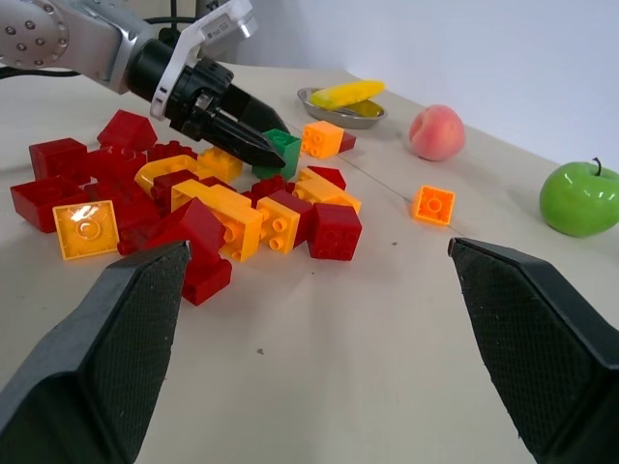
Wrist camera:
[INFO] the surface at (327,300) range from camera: 24.5 cm
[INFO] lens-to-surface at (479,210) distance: 40.0 cm
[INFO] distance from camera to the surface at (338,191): 30.5 cm
